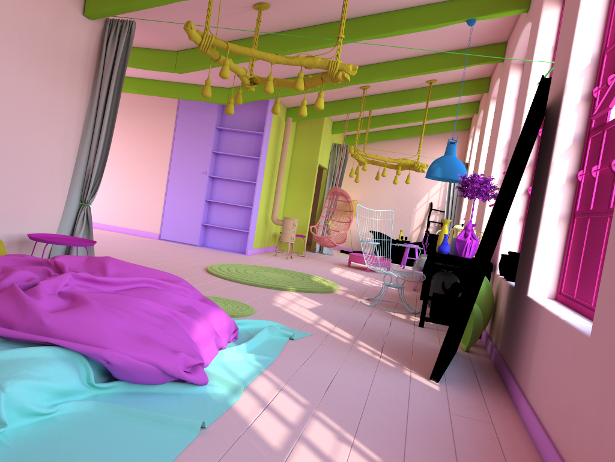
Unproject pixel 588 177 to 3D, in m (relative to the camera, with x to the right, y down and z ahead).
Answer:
(1.91, -0.40, 3.62)

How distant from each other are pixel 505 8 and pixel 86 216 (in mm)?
5457

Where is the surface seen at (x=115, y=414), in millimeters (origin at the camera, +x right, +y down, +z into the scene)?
(-893, 820, 2471)

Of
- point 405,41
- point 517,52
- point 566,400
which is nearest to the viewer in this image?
point 566,400

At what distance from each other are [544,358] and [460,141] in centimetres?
1218

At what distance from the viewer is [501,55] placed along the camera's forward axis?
836 centimetres

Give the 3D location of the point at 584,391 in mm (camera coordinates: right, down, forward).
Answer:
(1235, 688, 2373)

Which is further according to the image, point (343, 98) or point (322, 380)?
point (343, 98)

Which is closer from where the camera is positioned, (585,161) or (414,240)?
(585,161)

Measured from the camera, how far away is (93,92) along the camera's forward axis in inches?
225

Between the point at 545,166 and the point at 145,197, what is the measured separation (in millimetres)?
8264

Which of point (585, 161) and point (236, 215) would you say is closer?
point (585, 161)

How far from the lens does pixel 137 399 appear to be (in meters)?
2.70

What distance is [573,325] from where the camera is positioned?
9.01ft

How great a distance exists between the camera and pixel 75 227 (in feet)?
18.6

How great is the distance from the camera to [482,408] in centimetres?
341

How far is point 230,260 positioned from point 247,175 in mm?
2111

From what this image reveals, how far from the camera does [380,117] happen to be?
12.8 m

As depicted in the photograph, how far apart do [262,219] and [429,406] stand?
7.82 metres

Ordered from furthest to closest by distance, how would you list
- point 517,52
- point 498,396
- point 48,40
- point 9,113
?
point 517,52, point 48,40, point 9,113, point 498,396

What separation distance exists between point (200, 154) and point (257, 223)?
1.71 meters

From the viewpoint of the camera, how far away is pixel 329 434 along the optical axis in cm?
265

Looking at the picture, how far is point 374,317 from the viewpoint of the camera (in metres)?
5.92
